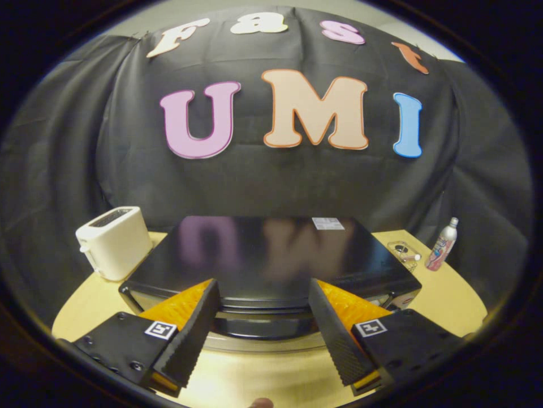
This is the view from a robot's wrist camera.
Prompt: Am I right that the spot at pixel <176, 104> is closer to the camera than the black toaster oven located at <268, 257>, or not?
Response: Nope

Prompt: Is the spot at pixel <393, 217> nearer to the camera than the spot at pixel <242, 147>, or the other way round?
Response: The spot at pixel <242, 147>

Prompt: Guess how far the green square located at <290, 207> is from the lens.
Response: Not in frame

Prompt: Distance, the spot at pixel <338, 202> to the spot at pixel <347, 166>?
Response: 14.7 cm

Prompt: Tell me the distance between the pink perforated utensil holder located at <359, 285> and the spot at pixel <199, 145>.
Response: No pink perforated utensil holder visible

